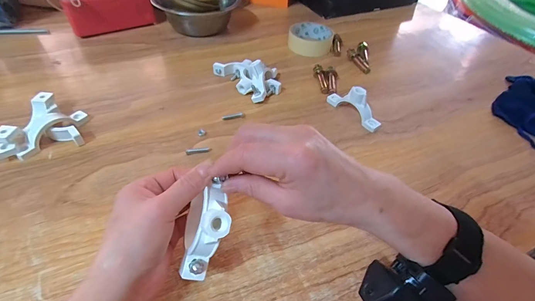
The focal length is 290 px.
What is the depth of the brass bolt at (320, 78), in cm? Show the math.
Endpoints: (316, 64), (324, 94)
Real size: about 5.0 cm
Size in the image = sqrt((324 - 316)^2 + (94 - 64)^2) = 31 px
Distance = focal length * real size / size in the image = 290 * 5.0 / 31 = 46.8 cm
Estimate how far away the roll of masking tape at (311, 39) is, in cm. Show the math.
Endpoints: (287, 39), (332, 39)
Real size: about 8.8 cm
Size in the image = 332 - 287 = 45 px
Distance = focal length * real size / size in the image = 290 * 8.8 / 45 = 56.7 cm
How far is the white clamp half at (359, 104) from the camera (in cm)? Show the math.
Endpoints: (330, 94), (379, 127)
Real size: about 8.4 cm
Size in the image = sqrt((379 - 330)^2 + (127 - 94)^2) = 59 px
Distance = focal length * real size / size in the image = 290 * 8.4 / 59 = 41.3 cm
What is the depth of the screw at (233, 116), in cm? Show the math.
Endpoints: (221, 118), (244, 114)
Real size: about 3.2 cm
Size in the image = sqrt((244 - 221)^2 + (118 - 114)^2) = 23 px
Distance = focal length * real size / size in the image = 290 * 3.2 / 23 = 40.3 cm
